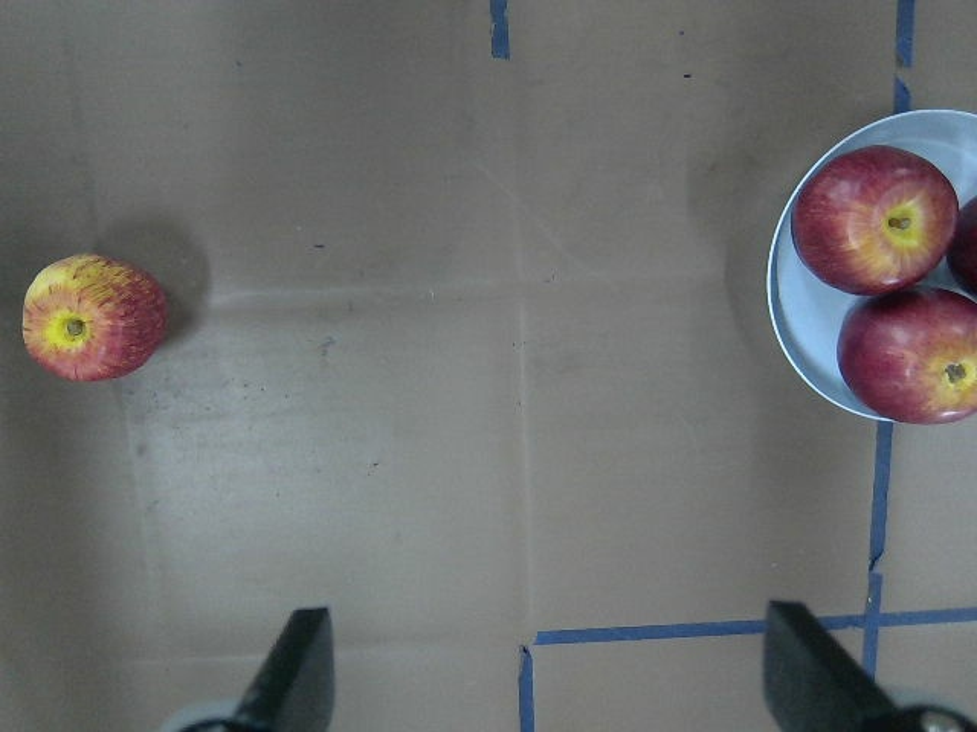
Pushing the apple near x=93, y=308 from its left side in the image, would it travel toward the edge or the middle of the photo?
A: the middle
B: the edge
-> A
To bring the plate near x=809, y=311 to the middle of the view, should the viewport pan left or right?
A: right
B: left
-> A
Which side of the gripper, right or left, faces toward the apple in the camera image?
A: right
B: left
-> B
